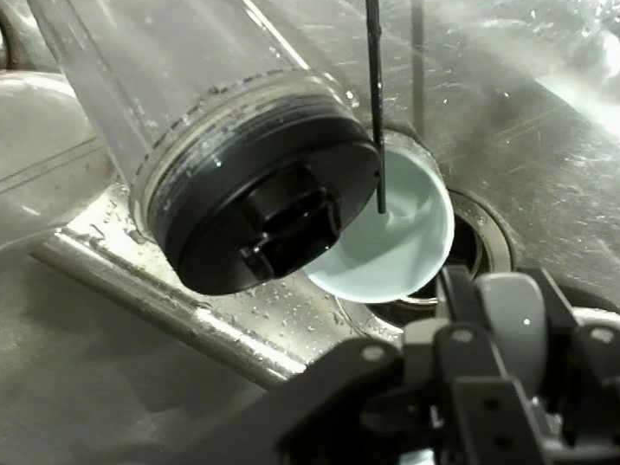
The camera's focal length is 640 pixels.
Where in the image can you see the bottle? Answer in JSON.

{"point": [198, 104]}

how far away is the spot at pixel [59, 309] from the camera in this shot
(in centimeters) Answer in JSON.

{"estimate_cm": 40.4}

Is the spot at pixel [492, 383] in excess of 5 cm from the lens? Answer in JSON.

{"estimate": true}

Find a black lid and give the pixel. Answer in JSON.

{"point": [268, 200]}

